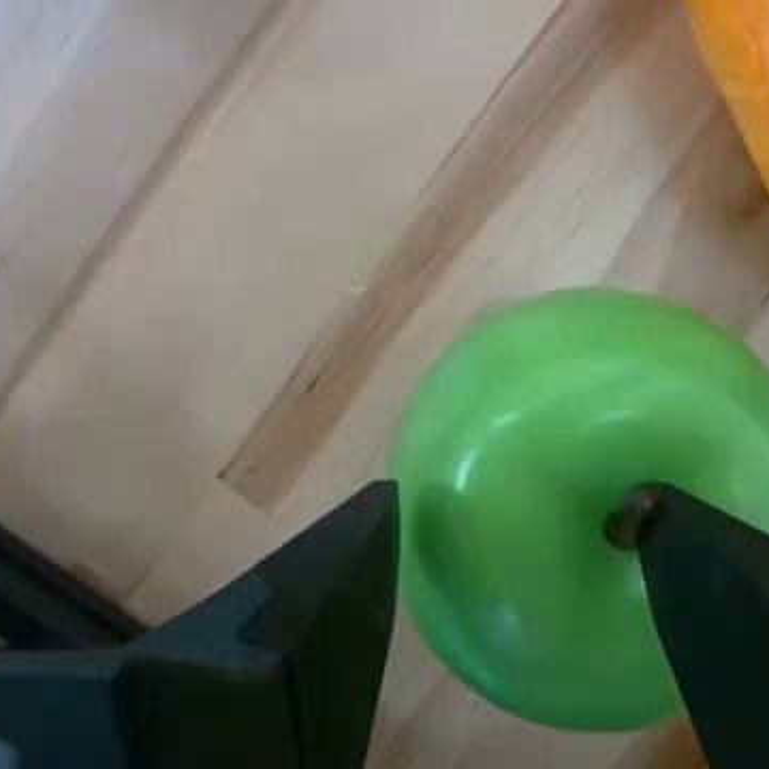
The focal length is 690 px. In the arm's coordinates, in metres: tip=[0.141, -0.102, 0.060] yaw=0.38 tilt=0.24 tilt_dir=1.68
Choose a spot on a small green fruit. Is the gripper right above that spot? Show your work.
Small green fruit: at (601, 503)
Spot straight below the gripper: (522, 512)
Offset right in the picture ≈ 0.011 m
Offset up in the picture ≈ 0.002 m
Picture right, in the arm's axes = (cos(yaw), sin(yaw)) = (cos(0.38), sin(0.38)) = (0.929, 0.371)
Picture up, in the arm's axes = (-sin(yaw), cos(yaw)) = (-0.371, 0.929)
Move = offset right * picture right + offset up * picture up = 0.011 * (0.929, 0.371) + 0.002 * (-0.371, 0.929) = (0.009, 0.006) m
New position = tip + move = (0.141, -0.102) + (0.009, 0.006) = (0.150, -0.096) m
Distance to move = sqrt(0.009^2 + 0.006^2) = 0.011 m
Lined up (within 0.02 m)? 0.011 < 0.02, so yes
